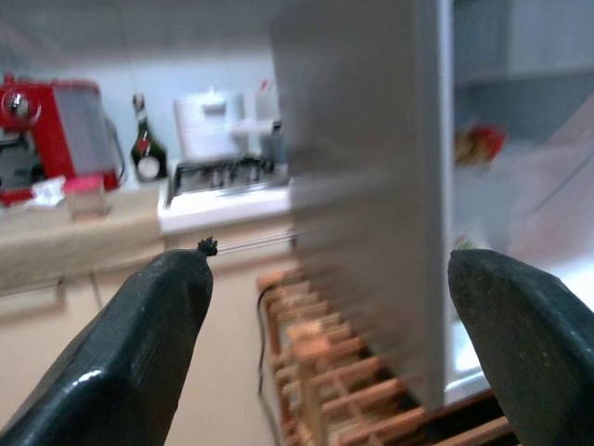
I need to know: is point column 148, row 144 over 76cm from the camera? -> yes
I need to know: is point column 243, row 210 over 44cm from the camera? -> yes
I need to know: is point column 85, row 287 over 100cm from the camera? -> no
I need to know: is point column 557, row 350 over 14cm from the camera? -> no
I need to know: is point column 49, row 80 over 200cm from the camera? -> no
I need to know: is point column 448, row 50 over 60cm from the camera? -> no
